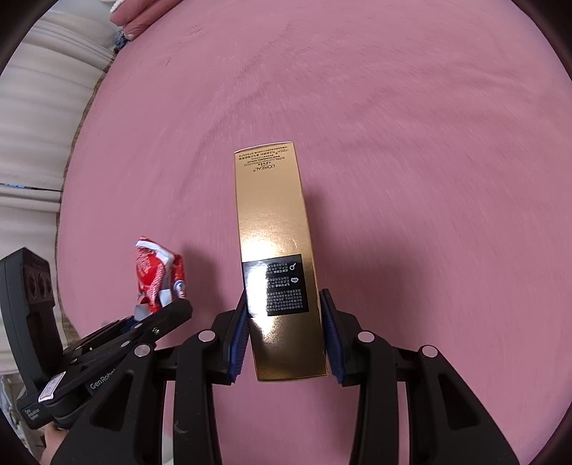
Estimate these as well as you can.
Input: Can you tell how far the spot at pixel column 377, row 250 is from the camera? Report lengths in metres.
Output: roughly 0.178 m
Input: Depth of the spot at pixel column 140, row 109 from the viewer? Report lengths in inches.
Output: roughly 13.9 in
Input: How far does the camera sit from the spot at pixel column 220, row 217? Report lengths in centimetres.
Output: roughly 24.2 cm
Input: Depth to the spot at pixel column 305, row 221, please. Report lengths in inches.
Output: roughly 3.9 in
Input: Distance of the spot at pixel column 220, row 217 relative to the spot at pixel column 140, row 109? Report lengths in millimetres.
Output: roughly 387 mm
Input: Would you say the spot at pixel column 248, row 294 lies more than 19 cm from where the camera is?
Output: no
